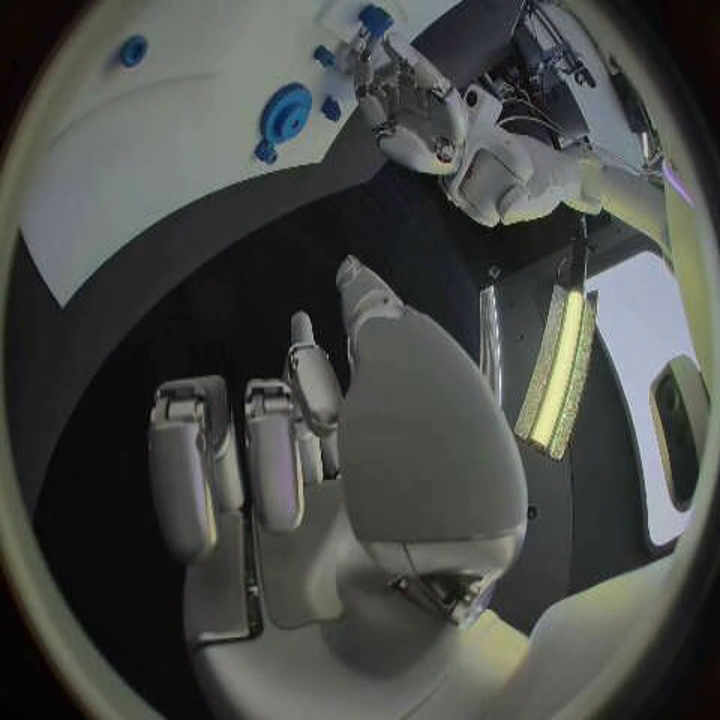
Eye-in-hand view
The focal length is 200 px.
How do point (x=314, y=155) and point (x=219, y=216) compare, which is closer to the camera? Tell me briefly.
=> Looks like point (x=219, y=216).
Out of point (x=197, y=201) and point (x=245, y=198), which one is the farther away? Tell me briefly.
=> That's point (x=245, y=198).
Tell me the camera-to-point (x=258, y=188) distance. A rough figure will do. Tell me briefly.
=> The depth is 24 centimeters.
